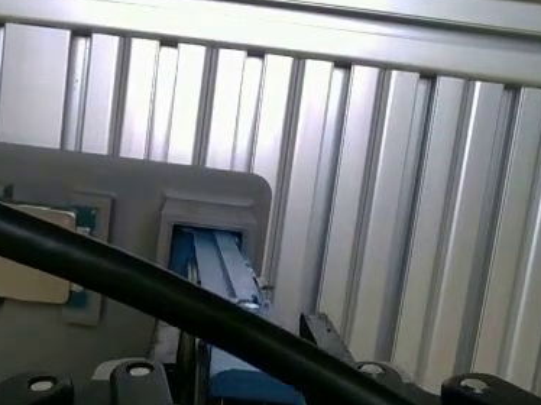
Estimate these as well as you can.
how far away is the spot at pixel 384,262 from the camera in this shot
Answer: 0.280m
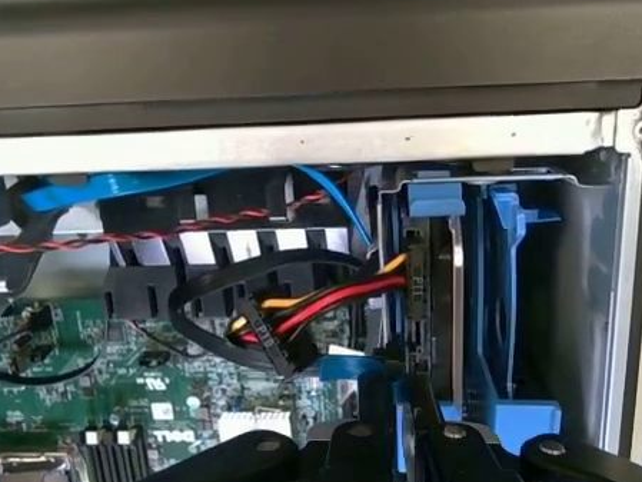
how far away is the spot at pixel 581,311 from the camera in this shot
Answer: 0.200m
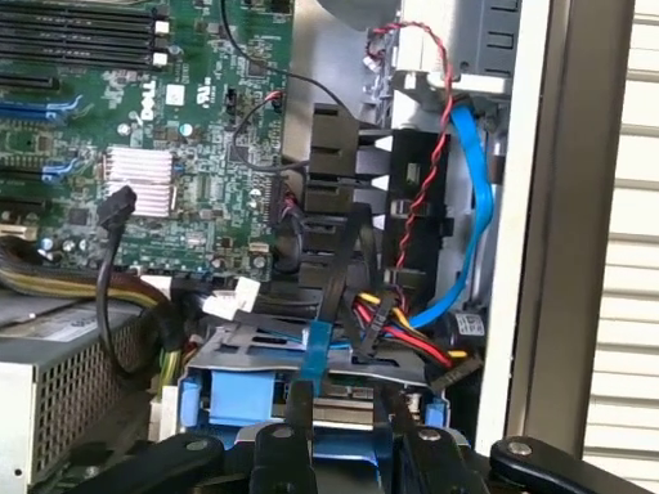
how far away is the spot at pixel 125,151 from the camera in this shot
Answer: 0.335m
